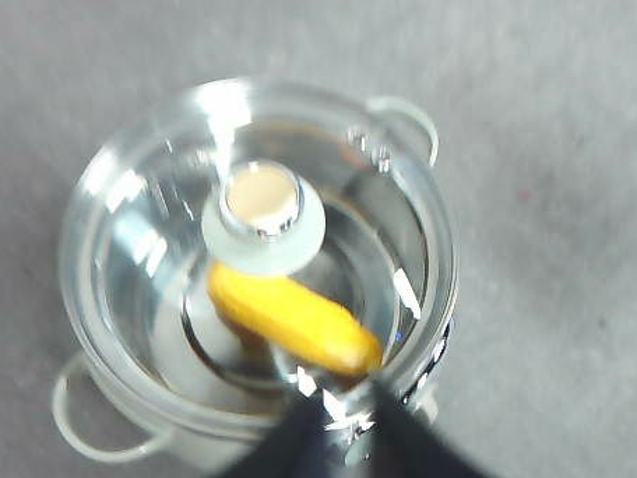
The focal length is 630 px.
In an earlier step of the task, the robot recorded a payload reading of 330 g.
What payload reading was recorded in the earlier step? 330 g
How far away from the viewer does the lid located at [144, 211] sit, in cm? 42.7 cm
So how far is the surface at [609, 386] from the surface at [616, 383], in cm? 0.7 cm
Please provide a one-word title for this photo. Cookware
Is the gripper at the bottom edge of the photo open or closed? It cannot be determined clearly, because the dark shape at the bottom edge is too blurred.
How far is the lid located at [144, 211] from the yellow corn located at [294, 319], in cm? 12.2 cm
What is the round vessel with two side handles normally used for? Cooking food
